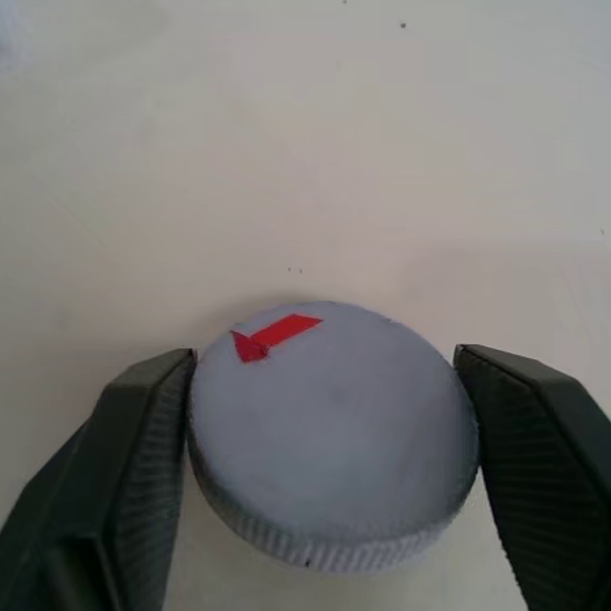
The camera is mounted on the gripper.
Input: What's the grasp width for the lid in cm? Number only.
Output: 4.5
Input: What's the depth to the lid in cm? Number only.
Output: 8.4
